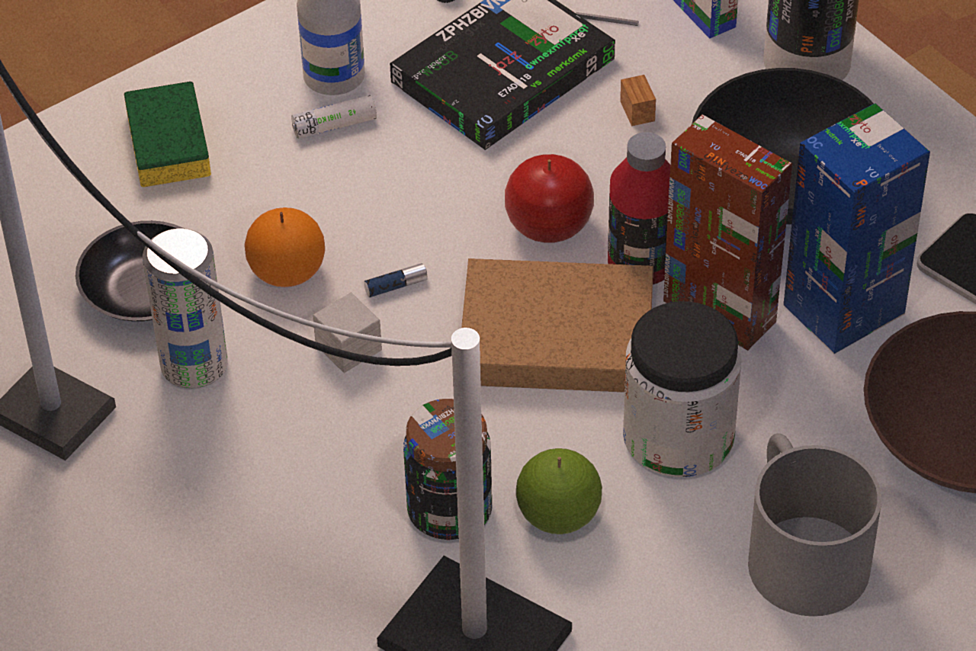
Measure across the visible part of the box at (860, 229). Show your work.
Physical size ≈ 9.6 cm
Edge pixels: (792, 219), (916, 238)
Size in the image = √((916 − 792)² + (238 − 219)²) = 125 px
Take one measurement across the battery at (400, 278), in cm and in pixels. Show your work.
Physical size ≈ 5.2 cm
Edge pixels: (365, 289), (426, 270)
Size in the image = √((426 − 365)² + (289 − 270)²) = 64 px
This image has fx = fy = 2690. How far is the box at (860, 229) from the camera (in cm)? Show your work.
Depth = focal length × physical size / size in the image = 2690 × 9.6 / 125 = 206.6 cm
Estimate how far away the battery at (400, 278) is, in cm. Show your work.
Depth = focal length × physical size / size in the image = 2690 × 5.2 / 64 = 218.6 cm
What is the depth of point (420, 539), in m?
2.005
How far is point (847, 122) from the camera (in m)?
2.024
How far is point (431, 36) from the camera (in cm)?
232.7
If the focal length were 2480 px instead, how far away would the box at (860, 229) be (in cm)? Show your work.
Depth = focal length × physical size / size in the image = 2480 × 9.6 / 125 = 190.5 cm
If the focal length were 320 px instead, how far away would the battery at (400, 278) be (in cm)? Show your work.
Depth = focal length × physical size / size in the image = 320 × 5.2 / 64 = 26.0 cm
